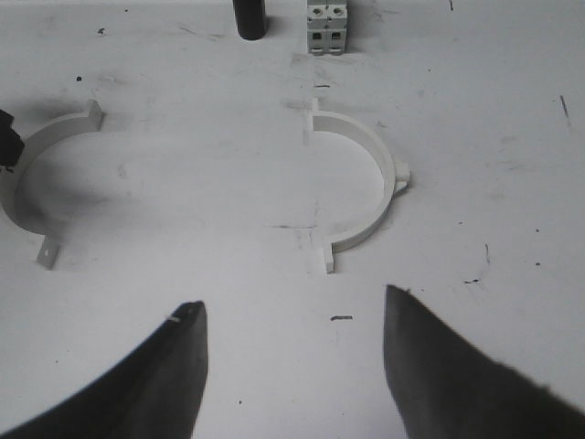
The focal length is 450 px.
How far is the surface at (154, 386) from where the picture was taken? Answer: Around 0.078 m
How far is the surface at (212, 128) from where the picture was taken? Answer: Around 0.404 m
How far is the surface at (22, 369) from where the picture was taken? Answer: Around 0.316 m
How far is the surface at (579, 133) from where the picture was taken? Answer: Around 0.380 m
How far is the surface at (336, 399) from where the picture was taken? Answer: Around 0.296 m
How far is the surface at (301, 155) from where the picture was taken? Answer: Around 0.387 m
